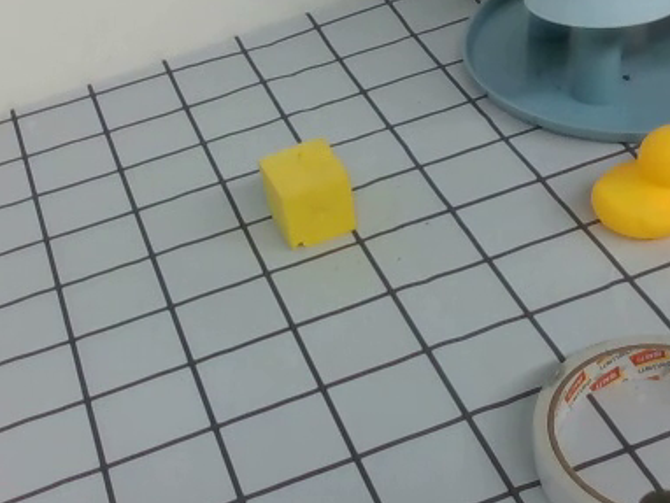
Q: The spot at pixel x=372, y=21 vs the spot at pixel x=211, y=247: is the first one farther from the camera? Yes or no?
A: Yes.
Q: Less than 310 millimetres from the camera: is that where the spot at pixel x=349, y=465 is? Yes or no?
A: No.
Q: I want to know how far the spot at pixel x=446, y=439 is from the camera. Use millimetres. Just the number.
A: 418
